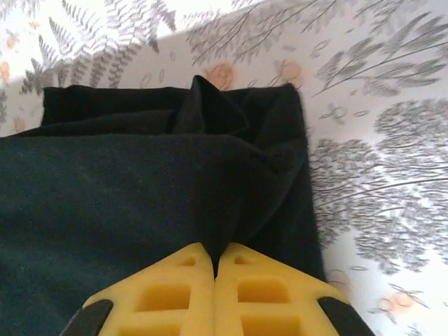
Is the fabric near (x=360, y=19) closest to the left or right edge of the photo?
Right
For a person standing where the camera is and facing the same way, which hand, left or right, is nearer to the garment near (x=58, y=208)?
Left
